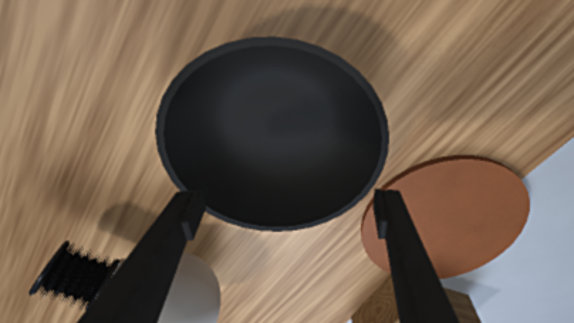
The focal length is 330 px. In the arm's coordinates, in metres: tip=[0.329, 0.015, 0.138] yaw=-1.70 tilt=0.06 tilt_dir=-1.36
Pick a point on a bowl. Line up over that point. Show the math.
Bowl: pixel (273, 133)
Going straight down, the gripper lands at: (291, 137)
Offset right in the image ≈ -0.008 m
Offset up in the image ≈ 0.003 m
Image right, in the arm's axes = (cos(yaw), sin(yaw)) = (cos(-1.70), sin(-1.70)) = (-0.129, -0.992)
Image up, in the arm's axes = (-sin(yaw), cos(yaw)) = (0.992, -0.129)
Move = offset right · image right + offset up · image up = -0.008 · (-0.129, -0.992) + 0.003 · (0.992, -0.129) = (0.004, 0.008) m
Goal = tip + move = (0.329, 0.015) + (0.004, 0.008) = (0.333, 0.023) m
Distance to move = √(0.004² + 0.008²) = 0.009 m
Already lined up (within 0.02 m)? 0.009 < 0.02, so yes
